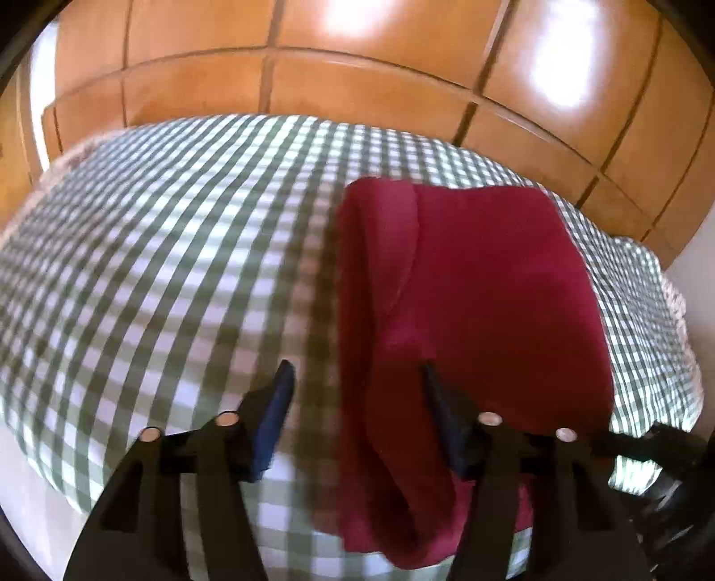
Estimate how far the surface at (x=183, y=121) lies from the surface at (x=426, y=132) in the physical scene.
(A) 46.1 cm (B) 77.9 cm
(A)

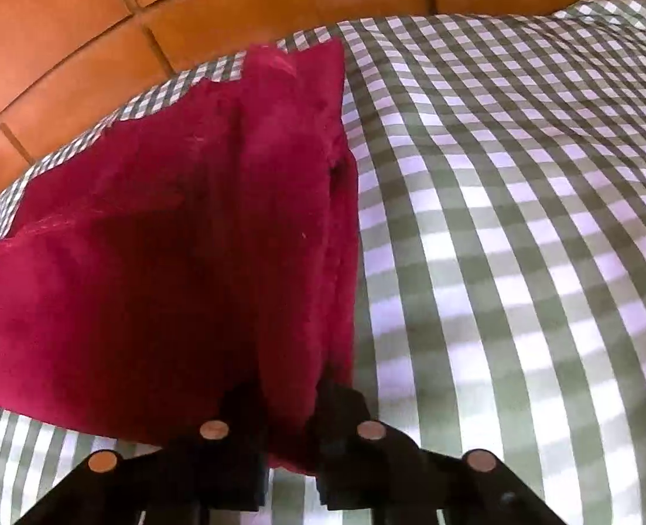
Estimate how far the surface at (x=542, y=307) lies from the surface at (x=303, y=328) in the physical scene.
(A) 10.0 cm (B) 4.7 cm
(A)

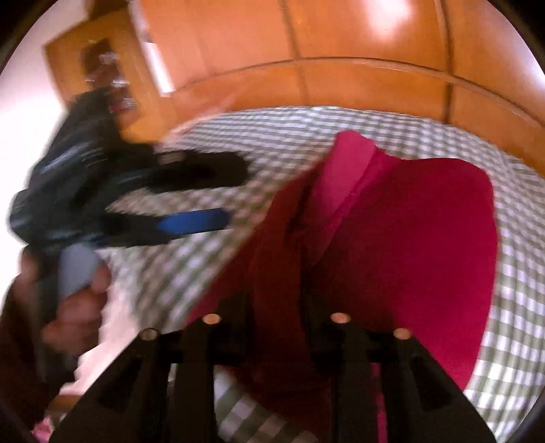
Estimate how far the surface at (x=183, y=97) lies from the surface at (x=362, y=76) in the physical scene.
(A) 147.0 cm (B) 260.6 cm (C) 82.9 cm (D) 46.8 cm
(C)

